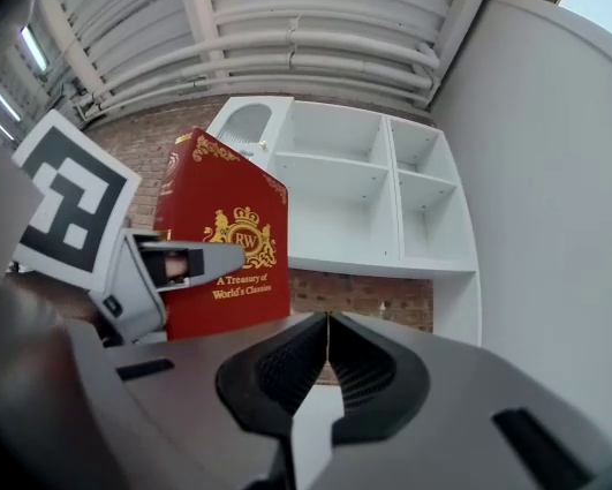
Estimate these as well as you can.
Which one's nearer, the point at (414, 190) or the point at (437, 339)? the point at (437, 339)
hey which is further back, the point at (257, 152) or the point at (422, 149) the point at (422, 149)
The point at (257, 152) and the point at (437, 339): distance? about 0.591 metres
